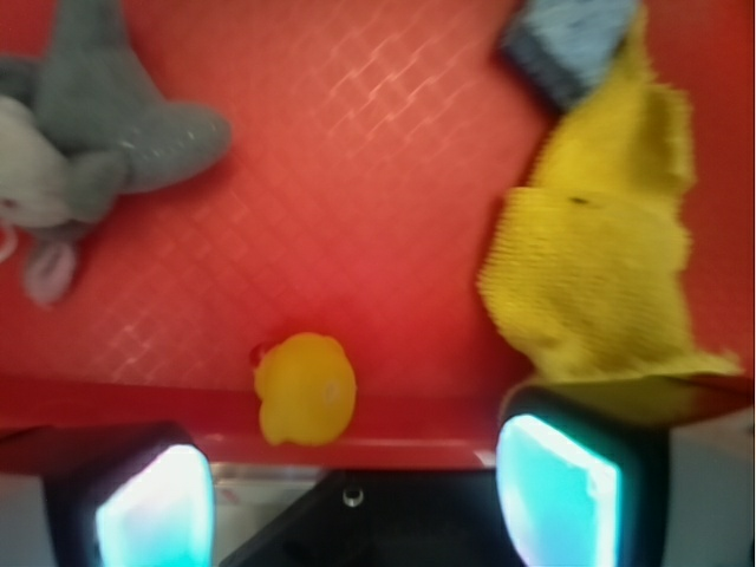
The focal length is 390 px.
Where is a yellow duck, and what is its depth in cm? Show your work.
Pixel: (306, 388)
Opposite edges: (298, 334), (313, 445)
Size in the image = √((313 − 298)² + (445 − 334)²) = 112 px
Real size ≈ 3.2 cm
Distance = focal length × real size / size in the image = 390 × 3.2 / 112 = 11.1 cm
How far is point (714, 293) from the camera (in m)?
0.136
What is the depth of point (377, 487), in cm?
12.5
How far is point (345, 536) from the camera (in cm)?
12.7
